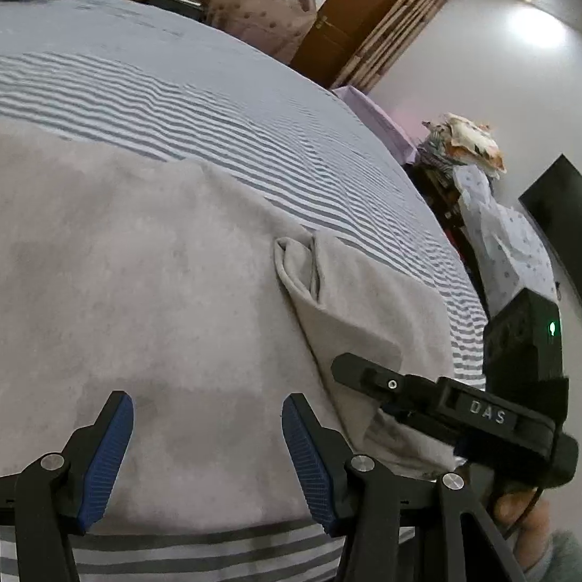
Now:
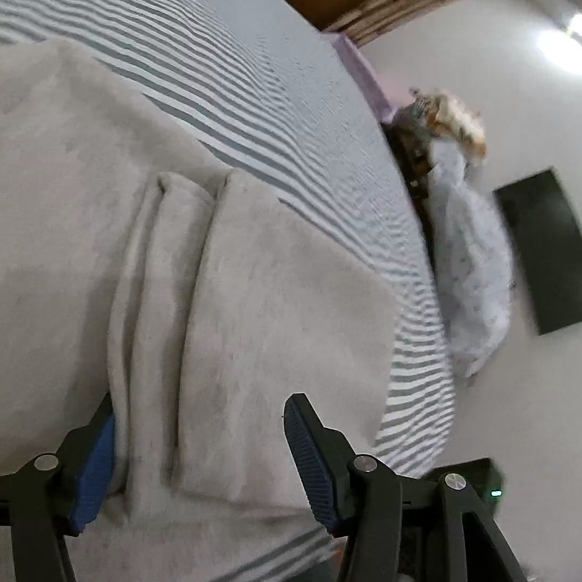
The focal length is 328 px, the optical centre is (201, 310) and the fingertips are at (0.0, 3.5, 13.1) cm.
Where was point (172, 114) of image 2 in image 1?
[273, 204]
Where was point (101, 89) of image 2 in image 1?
[238, 194]
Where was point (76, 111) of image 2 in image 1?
[222, 207]
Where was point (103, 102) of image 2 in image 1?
[241, 202]
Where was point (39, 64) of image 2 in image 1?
[194, 178]
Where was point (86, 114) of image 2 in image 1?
[229, 209]
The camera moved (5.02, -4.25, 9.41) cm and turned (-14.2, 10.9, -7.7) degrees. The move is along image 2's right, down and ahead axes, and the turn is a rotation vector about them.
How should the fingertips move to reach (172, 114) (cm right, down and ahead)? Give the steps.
Same point in image 1: (273, 204)
Lens distortion: too large to triangulate
Depth by eye ≈ 19.3 cm
Right of the camera ≈ -2.0 cm
Down from the camera ≈ -13.3 cm
Offset = (right, down, depth) - fingertips = (-2.0, -13.3, 19.3) - (0.0, 3.5, 13.1) = (-2.0, -16.8, 6.2) cm
Would closing now pinch that exact spot? no
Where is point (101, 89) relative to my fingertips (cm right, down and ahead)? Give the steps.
Same point in image 1: (238, 194)
Lens distortion: too large to triangulate
Depth by eye ≈ 13.7 cm
Right of the camera ≈ -5.3 cm
Down from the camera ≈ -11.5 cm
Offset = (right, down, depth) - fingertips = (-5.3, -11.5, 13.7) - (0.0, 3.5, 13.1) = (-5.3, -15.0, 0.6) cm
Would closing now pinch that exact spot? no
